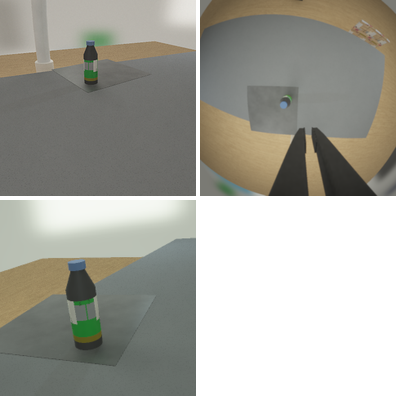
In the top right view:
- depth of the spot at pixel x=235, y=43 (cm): 46.9
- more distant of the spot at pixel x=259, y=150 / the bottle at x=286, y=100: spot at pixel x=259, y=150
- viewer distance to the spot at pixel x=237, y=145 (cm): 151.1
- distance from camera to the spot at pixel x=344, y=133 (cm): 57.9
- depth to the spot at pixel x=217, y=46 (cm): 46.1
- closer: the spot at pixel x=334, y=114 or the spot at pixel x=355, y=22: spot at pixel x=334, y=114
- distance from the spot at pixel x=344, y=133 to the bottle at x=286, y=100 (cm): 50.9
